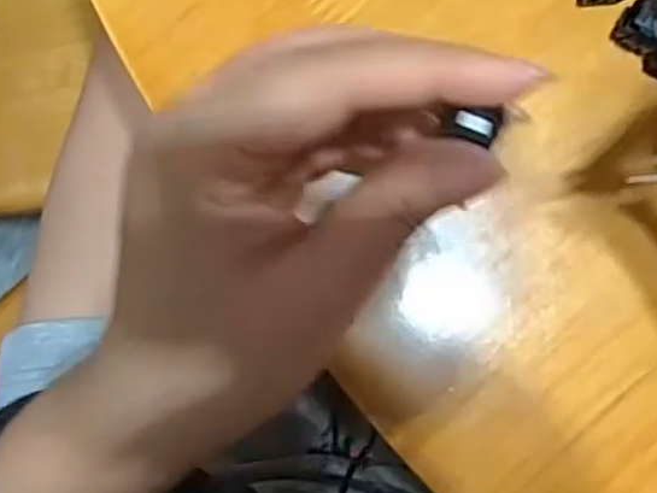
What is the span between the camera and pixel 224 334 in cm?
18.0

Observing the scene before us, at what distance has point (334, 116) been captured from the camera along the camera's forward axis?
0.17 m

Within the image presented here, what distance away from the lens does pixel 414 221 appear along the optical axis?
0.19 m

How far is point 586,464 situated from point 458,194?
119 millimetres

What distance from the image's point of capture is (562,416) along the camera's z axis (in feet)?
0.85

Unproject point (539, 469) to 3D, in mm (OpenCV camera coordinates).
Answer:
(65, 68, 259)

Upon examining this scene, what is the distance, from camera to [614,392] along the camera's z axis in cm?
26.1

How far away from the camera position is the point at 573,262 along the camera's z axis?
0.26 metres

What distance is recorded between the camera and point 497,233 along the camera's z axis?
26.1 cm

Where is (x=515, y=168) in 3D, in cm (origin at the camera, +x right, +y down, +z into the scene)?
(6.1, -2.7, 26.1)

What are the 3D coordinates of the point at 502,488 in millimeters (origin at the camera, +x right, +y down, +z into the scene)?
(53, 74, 258)

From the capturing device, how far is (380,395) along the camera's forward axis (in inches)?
10.18

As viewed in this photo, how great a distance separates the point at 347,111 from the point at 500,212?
0.340 feet

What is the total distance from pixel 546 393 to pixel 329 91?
138 millimetres

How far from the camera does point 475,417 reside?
0.26 meters
